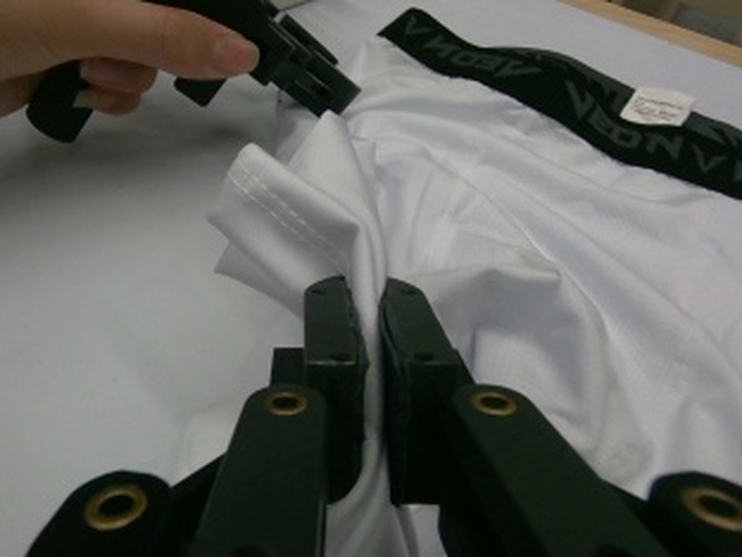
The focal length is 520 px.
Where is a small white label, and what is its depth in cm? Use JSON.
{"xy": [657, 105], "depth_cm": 28.2}
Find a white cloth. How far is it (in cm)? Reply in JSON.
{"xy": [626, 308], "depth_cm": 20.3}
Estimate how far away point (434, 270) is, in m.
0.208
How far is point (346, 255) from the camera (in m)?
0.129
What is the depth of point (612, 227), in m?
0.235
